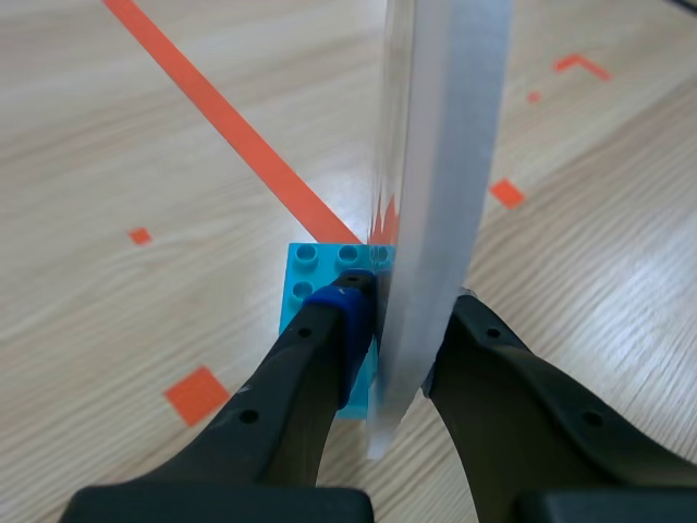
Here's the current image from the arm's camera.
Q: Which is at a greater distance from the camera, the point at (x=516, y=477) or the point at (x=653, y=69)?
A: The point at (x=653, y=69)
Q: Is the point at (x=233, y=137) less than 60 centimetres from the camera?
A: Yes
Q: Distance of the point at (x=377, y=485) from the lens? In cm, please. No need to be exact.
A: About 16 centimetres
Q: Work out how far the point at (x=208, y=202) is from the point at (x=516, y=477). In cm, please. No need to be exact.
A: About 19 centimetres
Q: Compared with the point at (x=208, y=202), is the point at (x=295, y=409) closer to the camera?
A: Yes
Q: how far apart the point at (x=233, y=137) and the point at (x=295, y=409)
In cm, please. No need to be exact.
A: About 20 centimetres
